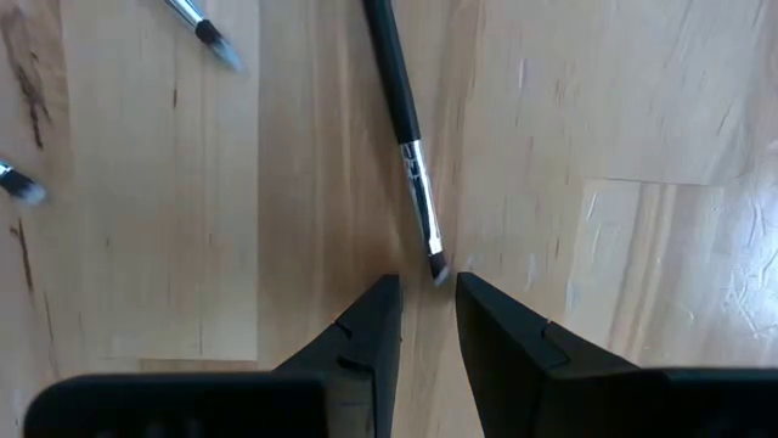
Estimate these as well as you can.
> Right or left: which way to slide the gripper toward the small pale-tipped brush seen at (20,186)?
Left.
